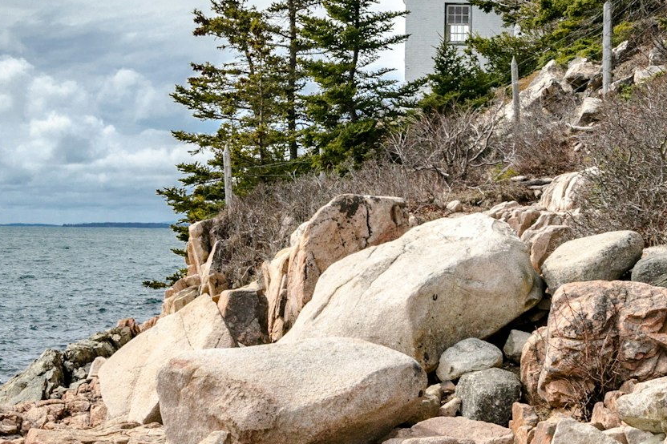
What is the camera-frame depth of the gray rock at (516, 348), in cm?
842.2
